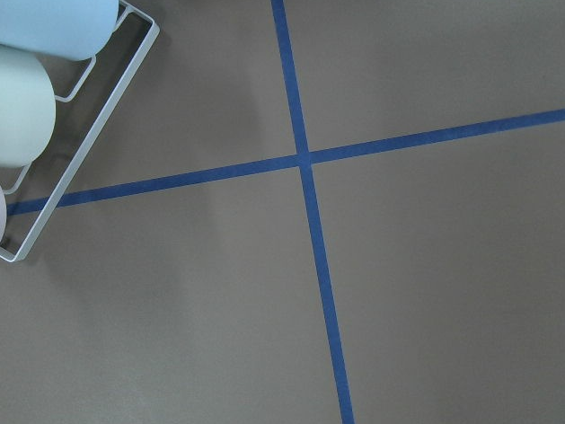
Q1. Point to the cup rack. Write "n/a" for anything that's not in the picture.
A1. (x=106, y=110)

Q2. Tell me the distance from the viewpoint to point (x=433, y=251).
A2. 34.5 centimeters.

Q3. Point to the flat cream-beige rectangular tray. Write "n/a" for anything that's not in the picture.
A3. n/a

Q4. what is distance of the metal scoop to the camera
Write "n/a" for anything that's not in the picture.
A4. n/a

